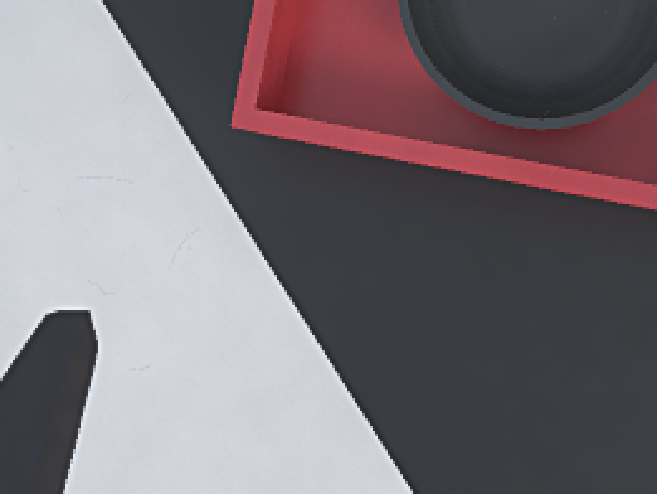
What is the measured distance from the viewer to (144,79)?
1.144 ft

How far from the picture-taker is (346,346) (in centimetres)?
33.7

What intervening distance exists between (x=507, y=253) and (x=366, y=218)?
47 millimetres

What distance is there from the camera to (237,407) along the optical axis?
0.347 meters

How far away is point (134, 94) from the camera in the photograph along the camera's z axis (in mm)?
350

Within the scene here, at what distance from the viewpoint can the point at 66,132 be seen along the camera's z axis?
1.165 ft

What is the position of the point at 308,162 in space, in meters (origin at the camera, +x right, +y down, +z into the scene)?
(-0.007, -0.028, 0.337)

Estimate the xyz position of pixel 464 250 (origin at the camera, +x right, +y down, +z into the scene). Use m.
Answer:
(0.044, 0.001, 0.328)

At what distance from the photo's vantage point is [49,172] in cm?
35.7

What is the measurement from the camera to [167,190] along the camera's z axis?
349mm

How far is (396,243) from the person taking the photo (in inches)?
13.09

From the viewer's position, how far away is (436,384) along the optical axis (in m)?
0.332

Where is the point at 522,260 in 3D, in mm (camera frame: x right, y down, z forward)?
(62, 4, 325)
